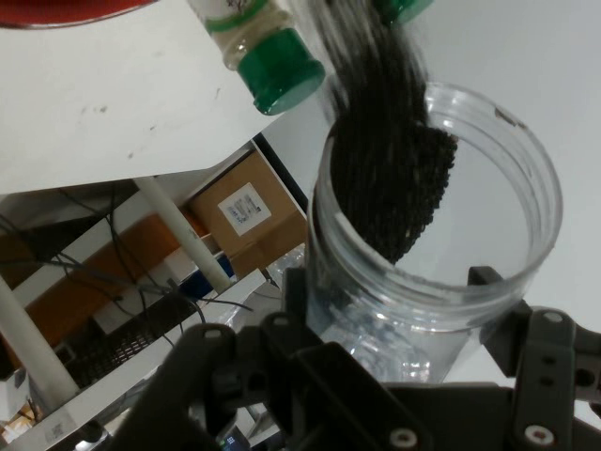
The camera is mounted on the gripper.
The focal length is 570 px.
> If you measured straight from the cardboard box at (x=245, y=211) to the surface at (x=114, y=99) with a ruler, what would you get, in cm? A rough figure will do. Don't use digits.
Ninety-seven centimetres.
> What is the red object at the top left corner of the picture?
A red dish, partly visible
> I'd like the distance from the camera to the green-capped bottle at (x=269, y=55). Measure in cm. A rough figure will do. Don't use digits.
Twenty-five centimetres.
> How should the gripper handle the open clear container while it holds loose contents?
Hold it firmly without squeezing too hard, and tilt it slowly so nothing spills by accident.
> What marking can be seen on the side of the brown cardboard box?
A white printed label
